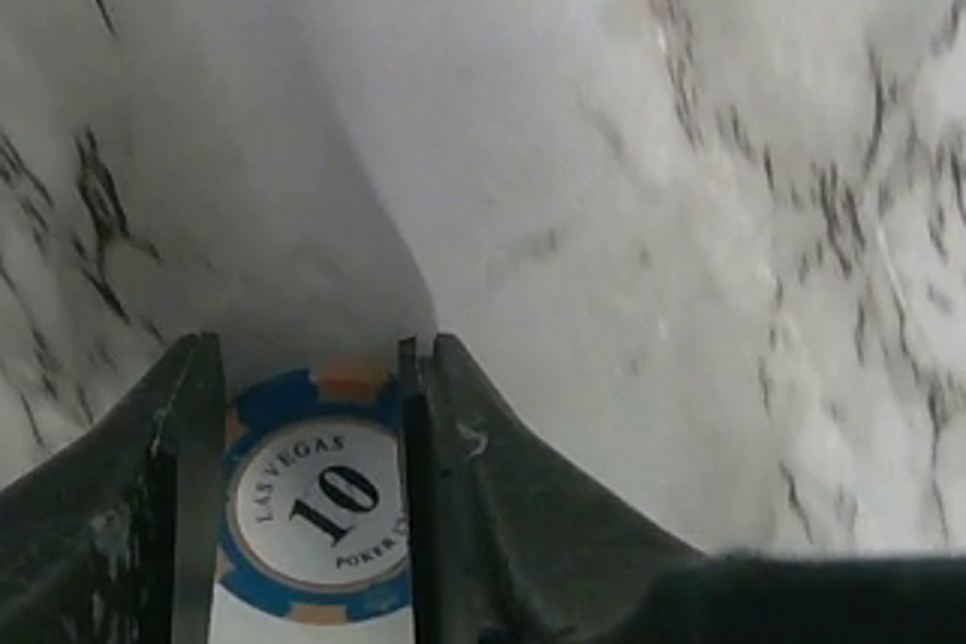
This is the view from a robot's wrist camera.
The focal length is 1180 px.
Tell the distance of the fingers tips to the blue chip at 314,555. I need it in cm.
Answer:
Something like 3.0 cm.
